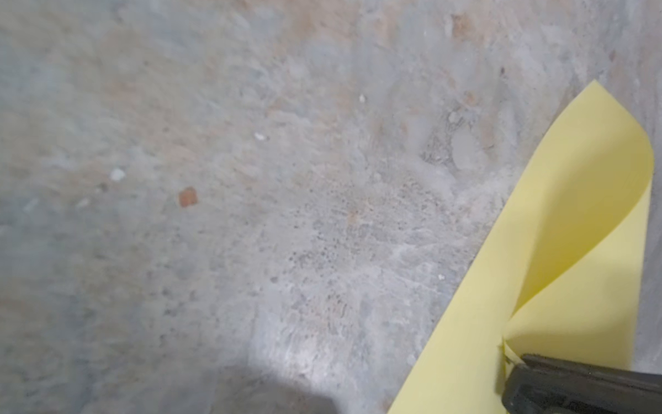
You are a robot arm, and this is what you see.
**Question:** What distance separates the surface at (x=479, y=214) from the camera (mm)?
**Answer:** 111mm

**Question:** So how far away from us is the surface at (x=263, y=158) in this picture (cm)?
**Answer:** 7.8cm

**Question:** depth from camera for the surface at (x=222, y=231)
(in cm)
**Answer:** 7.4cm

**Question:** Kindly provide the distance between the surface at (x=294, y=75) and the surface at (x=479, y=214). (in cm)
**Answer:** 6.7cm

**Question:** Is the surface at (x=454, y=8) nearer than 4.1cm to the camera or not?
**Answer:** No

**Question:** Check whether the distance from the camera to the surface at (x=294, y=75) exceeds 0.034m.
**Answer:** Yes

